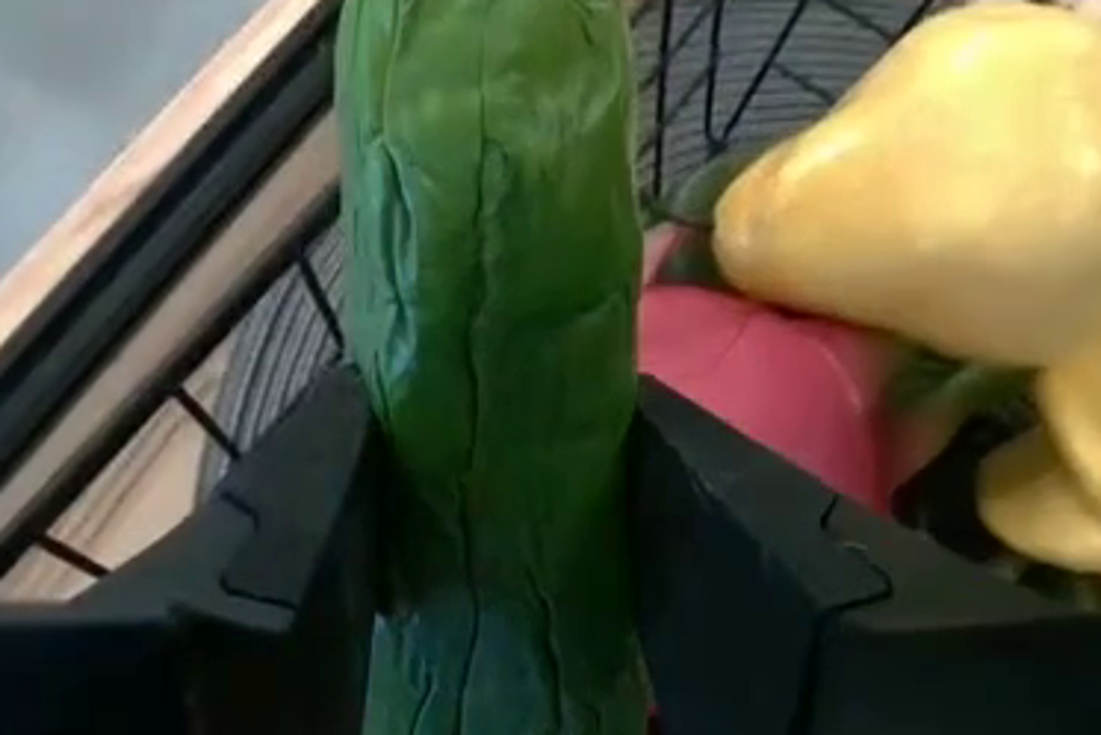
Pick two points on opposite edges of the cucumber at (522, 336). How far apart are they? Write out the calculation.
Actual span ≈ 2.8 cm
Edge pixels: (349, 343), (632, 332)
Span in pixels = √((632 - 349)² + (343 - 332)²) = 283 px
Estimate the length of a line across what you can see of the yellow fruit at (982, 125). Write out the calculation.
Actual span ≈ 7.2 cm
Edge pixels: (919, 341), (1018, 7)
Span in pixels = √((1018 - 919)² + (341 - 7)²) = 348 px
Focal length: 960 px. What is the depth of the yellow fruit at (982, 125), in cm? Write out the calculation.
Depth = focal length · actual span / span in pixels = 960 · 7.2 / 348 = 19.9 cm
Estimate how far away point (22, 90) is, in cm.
144.2
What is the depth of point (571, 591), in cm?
9.3
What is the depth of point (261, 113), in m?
0.30
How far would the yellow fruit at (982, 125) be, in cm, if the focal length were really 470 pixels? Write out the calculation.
Depth = focal length · actual span / span in pixels = 470 · 7.2 / 348 = 9.7 cm
